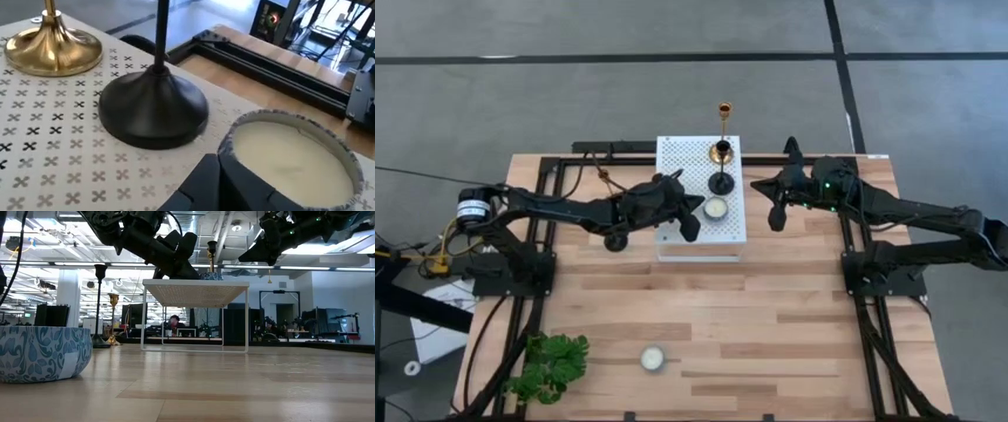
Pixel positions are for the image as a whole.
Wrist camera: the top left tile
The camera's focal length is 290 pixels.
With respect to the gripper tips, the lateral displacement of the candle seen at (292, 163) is 3.8 cm to the right.
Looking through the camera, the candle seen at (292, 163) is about 13.8 cm away.
